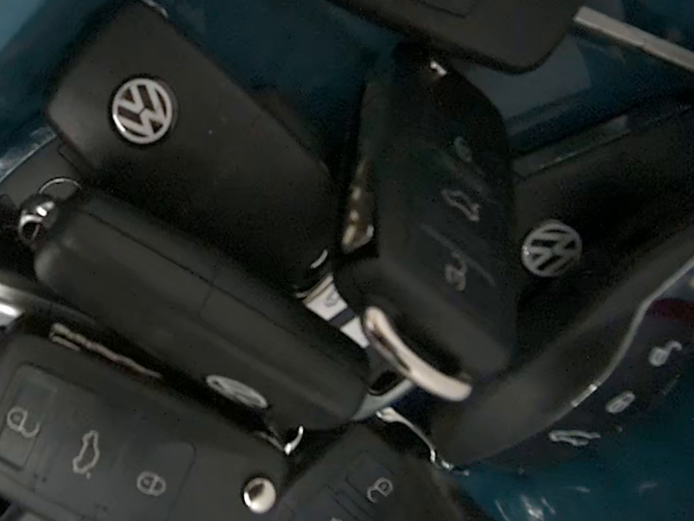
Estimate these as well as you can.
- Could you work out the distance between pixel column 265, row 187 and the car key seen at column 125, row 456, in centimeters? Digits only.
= 5.6
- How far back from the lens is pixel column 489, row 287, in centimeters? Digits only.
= 12.9
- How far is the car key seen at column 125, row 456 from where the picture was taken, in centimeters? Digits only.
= 12.2
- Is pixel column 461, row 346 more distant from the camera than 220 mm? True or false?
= false
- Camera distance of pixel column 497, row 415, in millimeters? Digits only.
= 164
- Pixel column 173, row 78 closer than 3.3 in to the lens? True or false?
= false
